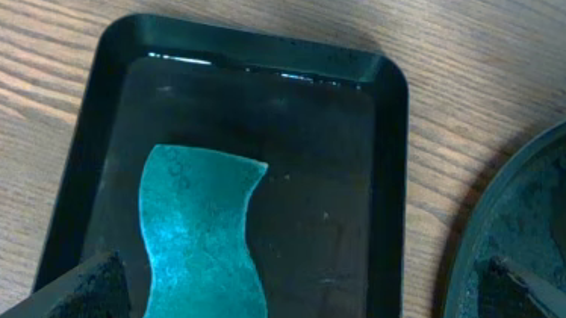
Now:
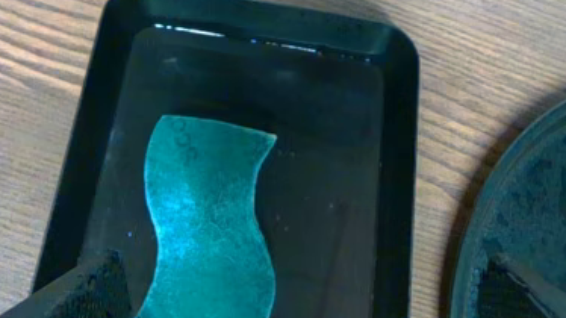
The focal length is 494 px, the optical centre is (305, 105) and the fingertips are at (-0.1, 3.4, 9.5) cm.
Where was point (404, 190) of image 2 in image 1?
[395, 217]
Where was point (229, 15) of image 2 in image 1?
[222, 45]
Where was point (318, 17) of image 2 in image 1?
[310, 47]
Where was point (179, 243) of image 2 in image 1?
[172, 272]
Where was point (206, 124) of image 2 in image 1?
[198, 154]
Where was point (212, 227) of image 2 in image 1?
[204, 256]
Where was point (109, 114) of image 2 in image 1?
[104, 142]
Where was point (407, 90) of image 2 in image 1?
[397, 118]
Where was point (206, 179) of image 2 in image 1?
[198, 208]
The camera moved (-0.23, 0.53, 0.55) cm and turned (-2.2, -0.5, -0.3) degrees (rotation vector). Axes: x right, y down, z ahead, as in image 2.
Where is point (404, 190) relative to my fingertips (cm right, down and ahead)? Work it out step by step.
Same point in image 1: (395, 217)
Lens distortion: small
Without the rotation = (395, 217) rotated by (2.2, 0.5, 0.3) degrees = (398, 198)
Shift in y = 198 - 190 = 8 px, too small to triangulate
Estimated depth ≈ 29.6 cm
Right of the camera = (x - centre x) × depth / focal length = (404 - 305) × 29.6 / 494 = 5.9 cm
Down from the camera = (y - centre y) × depth / focal length = (190 - 105) × 29.6 / 494 = 5.1 cm
From the fingertips = (right, down, depth) - fingertips = (5.9, 5.1, 29.6) - (-0.1, 3.4, 9.5) = (6.0, 1.7, 20.1) cm
If I closed now, would that point be between the fingertips? no
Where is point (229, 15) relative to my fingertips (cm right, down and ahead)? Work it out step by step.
Same point in image 1: (222, 45)
Lens distortion: small
Without the rotation = (222, 45) rotated by (2.2, 0.5, 0.3) degrees = (226, 25)
Shift in y = 25 - 15 = 10 px
Pixels from centre = 25 - 105 = -80 px
Depth = (focal length × move down - pixels from centre × move ahead) / shift = (494 × 0.53 - (-80) × 0.55) / 10 = (261.82 - (-44)) / 10 = 305.82 / 10 = 30.6 cm
Right of the camera = (x - centre x) × depth / focal length = (229 - 305) × 30.6 / 494 = -4.7 cm
Down from the camera = (y - centre y) × depth / focal length = (15 - 105) × 30.6 / 494 = -5.6 cm
From the fingertips = (right, down, depth) - fingertips = (-4.7, -5.6, 30.6) - (-0.1, 3.4, 9.5) = (-4.6, -9.0, 21.1) cm
If I closed now, would that point be between the fingertips? no
